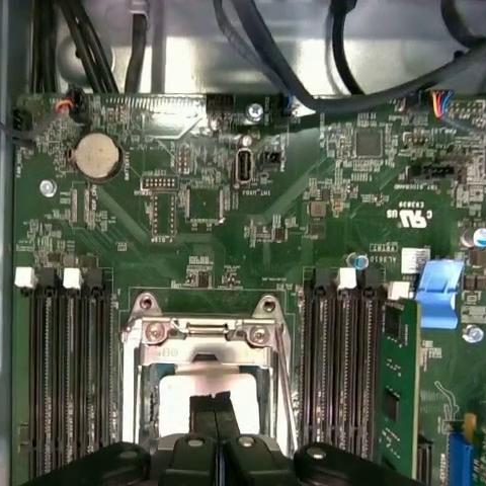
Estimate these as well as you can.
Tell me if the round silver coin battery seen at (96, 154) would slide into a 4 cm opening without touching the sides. yes
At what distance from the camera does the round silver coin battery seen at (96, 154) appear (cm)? 17.8
